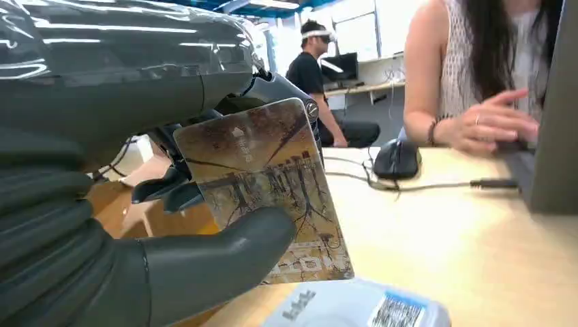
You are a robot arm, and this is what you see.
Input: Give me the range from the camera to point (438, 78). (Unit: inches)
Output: 27.0 in
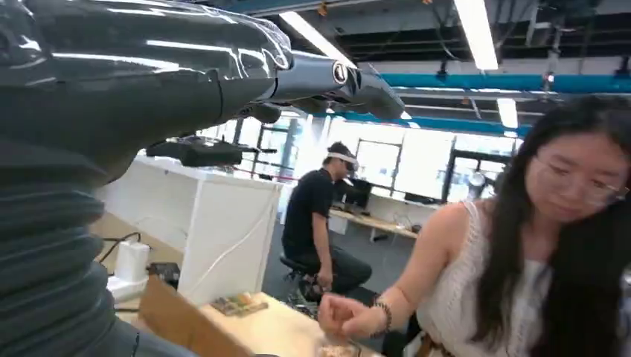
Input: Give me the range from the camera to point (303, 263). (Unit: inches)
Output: 79.5 in
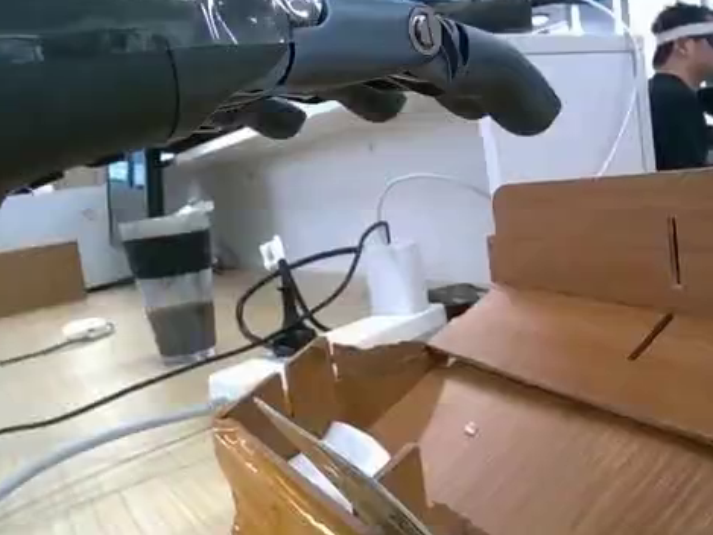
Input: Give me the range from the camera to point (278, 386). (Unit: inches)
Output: 12.4 in
